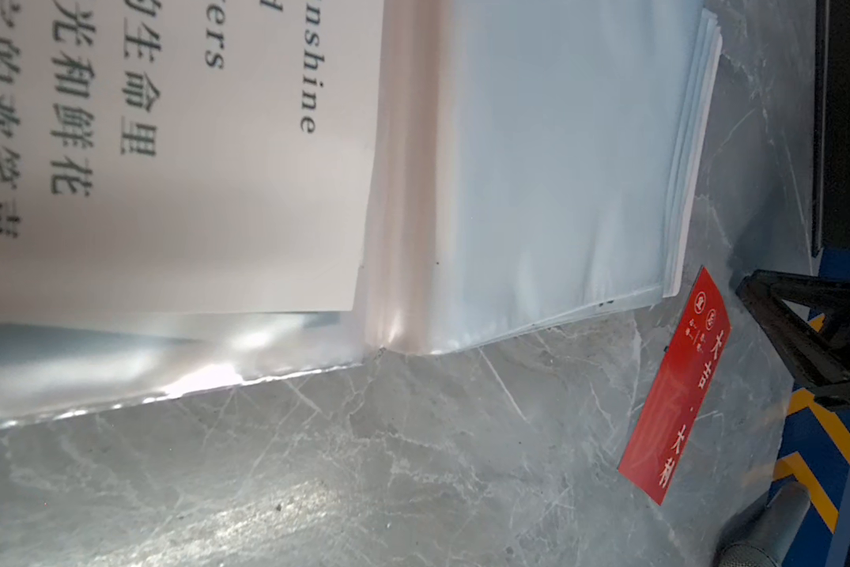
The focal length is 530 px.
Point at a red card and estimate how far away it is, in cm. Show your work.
Position in the image: (693, 355)
Edges: (639, 487), (719, 291)
Size in the image = sqrt((719 - 639)^2 + (487 - 291)^2) = 212 px
True size ≈ 14.6 cm
Depth = focal length * true size / size in the image = 530 * 14.6 / 212 = 36.5 cm
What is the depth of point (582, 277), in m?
0.238
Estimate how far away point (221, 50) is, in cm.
12.1
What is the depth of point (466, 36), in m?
0.163
